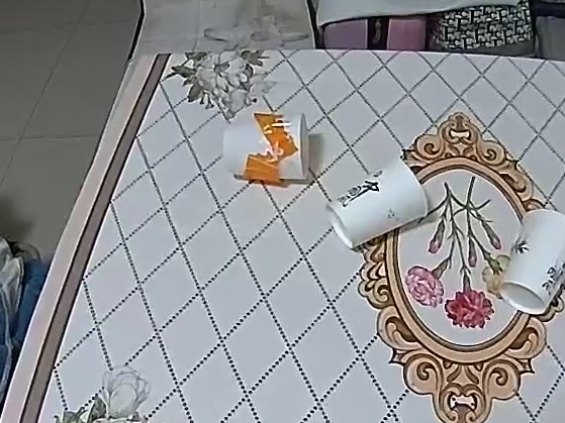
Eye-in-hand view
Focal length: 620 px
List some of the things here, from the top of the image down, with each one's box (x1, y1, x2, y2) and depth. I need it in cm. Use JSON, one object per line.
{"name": "white paper cup", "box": [223, 112, 309, 185], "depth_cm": 68.4}
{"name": "white paper cup", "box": [328, 160, 431, 248], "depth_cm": 64.1}

